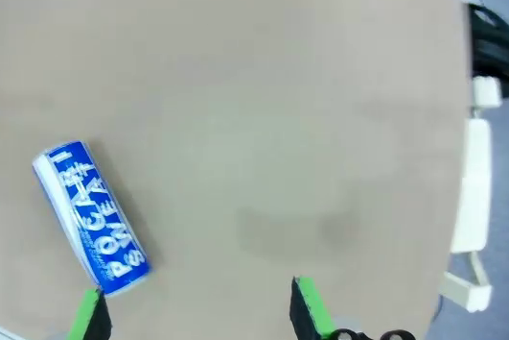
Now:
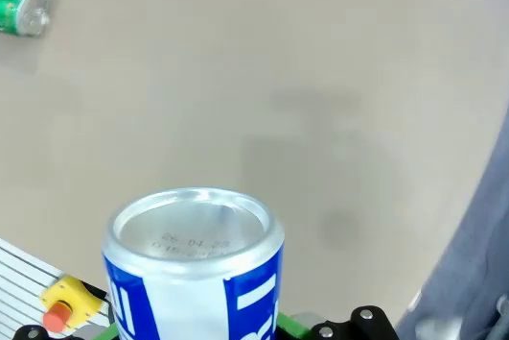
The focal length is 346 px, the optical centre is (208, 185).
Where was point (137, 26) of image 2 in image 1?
[41, 128]
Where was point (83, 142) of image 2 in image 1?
[35, 240]
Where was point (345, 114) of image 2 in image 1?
[245, 141]
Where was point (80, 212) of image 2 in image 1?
[52, 301]
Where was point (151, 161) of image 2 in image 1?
hidden
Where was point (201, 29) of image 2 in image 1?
[86, 111]
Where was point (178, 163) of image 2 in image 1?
hidden
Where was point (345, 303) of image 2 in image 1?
out of view
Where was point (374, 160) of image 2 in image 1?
[300, 180]
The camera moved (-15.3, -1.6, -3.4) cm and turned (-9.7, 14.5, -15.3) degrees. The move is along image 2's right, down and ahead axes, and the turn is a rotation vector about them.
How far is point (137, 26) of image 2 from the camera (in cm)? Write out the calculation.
Same point in image 1: (41, 128)
Lens distortion: too large to triangulate
Depth: about 29.2 cm
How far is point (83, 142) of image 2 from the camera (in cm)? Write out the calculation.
Same point in image 1: (35, 240)
Lens distortion: too large to triangulate
Depth: about 32.5 cm
